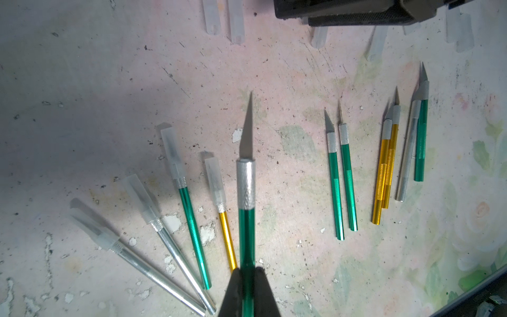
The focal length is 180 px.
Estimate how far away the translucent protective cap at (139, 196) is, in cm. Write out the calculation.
Actual size ~ 4.0 cm
Opposite edges: (127, 176), (154, 220)
Size in pixels = sqrt((154 - 127)**2 + (220 - 176)**2) = 52 px
Depth = focal length * actual size / size in pixels = 180 * 4.0 / 52 = 13.8 cm
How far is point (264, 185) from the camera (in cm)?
17.7
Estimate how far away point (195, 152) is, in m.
0.159
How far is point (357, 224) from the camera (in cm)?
20.8
